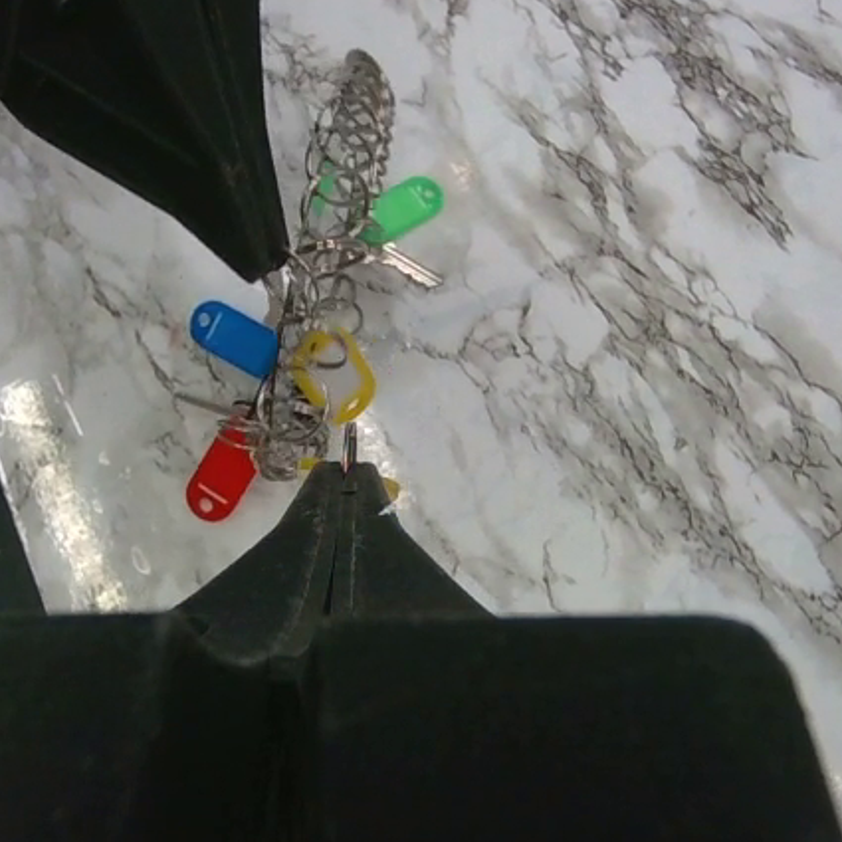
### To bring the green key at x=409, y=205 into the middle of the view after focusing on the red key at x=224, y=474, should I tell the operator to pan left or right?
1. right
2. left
1

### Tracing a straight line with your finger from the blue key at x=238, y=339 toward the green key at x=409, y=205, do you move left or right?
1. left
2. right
2

